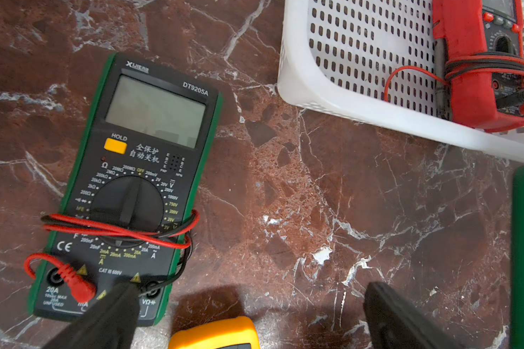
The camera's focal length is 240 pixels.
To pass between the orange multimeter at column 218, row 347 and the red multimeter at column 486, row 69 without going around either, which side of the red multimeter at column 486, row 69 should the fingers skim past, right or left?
left
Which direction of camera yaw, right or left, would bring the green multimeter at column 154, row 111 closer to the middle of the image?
left
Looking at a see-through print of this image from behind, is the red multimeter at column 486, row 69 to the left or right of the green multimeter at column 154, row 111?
left
